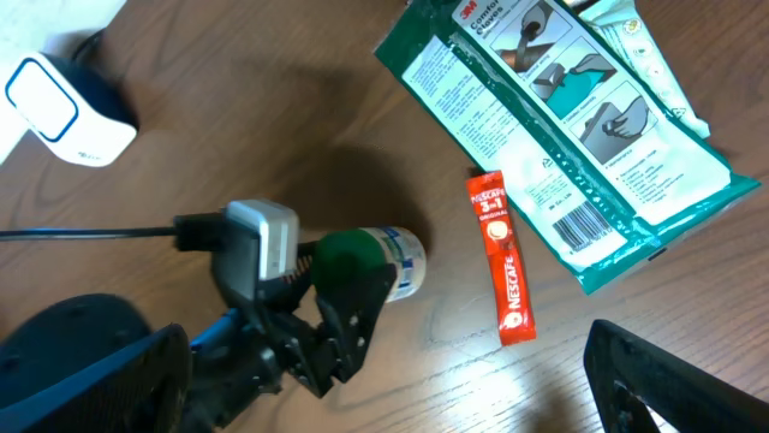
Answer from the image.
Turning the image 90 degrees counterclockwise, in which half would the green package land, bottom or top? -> top
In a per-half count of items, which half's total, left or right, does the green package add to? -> right
